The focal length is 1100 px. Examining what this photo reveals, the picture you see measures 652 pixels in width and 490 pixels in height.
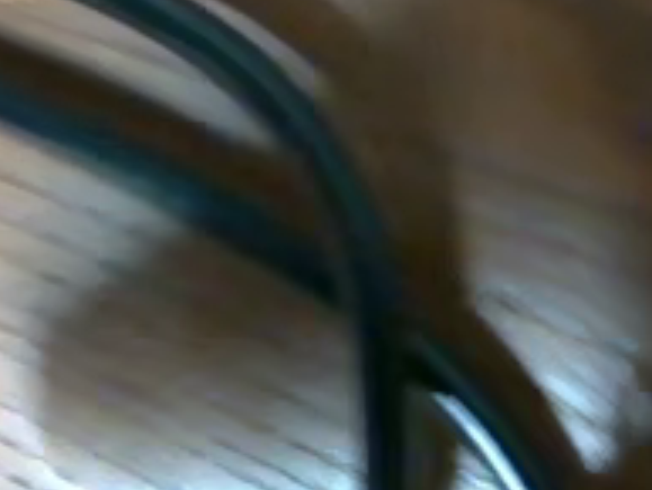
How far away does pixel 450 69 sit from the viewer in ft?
0.290

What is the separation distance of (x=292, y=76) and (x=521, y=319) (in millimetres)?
27

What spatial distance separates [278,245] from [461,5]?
0.97 inches

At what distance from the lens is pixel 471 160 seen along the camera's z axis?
0.090m

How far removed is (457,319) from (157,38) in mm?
35

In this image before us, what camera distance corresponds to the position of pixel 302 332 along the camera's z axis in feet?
0.323

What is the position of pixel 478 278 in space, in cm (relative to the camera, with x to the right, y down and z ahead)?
(1.2, 0.3, 9.2)

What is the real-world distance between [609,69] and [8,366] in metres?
0.063

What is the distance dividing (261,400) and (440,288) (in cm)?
2.0

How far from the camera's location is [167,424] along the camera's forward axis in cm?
10.6

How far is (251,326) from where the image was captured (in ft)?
0.327

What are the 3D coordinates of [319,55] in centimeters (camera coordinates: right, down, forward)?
(-0.1, -1.5, 9.1)

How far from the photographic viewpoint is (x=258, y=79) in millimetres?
93

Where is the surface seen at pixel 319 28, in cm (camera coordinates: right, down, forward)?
(-0.1, -1.7, 9.1)

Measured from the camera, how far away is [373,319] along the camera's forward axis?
0.313ft

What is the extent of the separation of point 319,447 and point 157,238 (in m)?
0.024

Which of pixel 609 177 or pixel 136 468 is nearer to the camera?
pixel 609 177

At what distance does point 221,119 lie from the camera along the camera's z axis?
0.313 ft

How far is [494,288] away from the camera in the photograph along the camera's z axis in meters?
0.092
